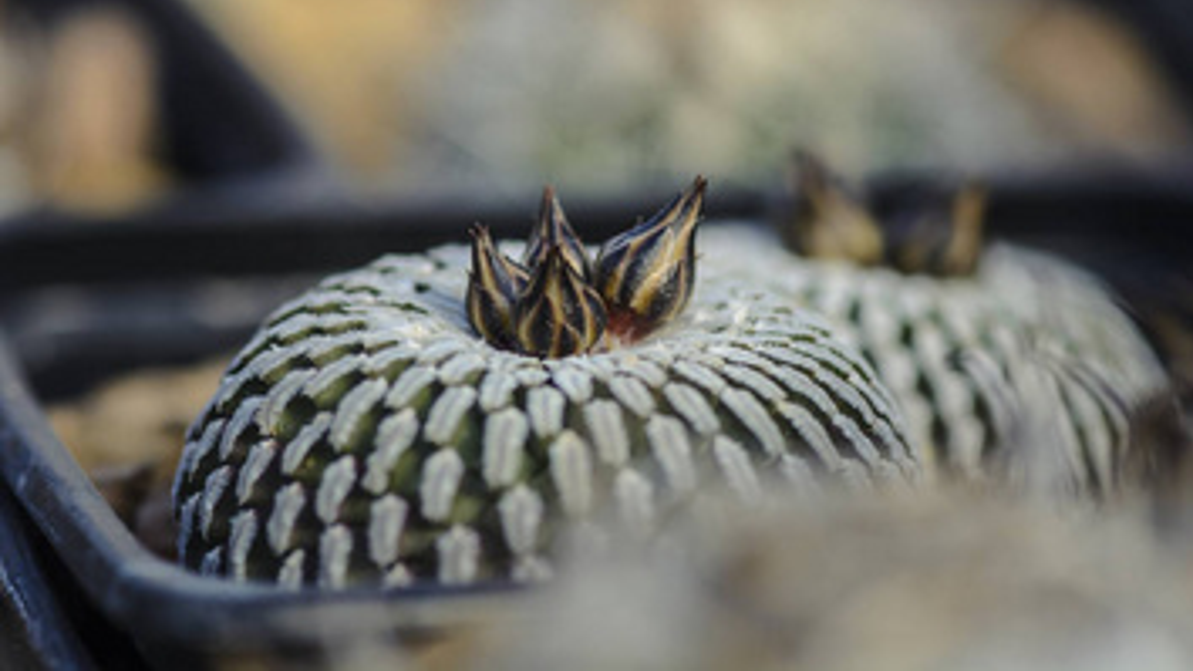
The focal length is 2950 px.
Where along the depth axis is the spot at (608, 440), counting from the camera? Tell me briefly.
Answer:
Around 16.0 centimetres.
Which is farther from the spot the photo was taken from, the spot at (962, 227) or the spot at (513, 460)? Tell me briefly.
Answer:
The spot at (962, 227), by depth.
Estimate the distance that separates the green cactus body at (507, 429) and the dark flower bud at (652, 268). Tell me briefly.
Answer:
~1.6 centimetres
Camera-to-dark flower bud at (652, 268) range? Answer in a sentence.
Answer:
The camera is 17.1 centimetres from the dark flower bud at (652, 268).
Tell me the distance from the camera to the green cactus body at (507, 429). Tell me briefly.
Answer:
16.0 centimetres or so.
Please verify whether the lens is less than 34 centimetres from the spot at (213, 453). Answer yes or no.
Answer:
yes
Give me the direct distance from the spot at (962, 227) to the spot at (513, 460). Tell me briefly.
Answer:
About 6.3 centimetres apart.
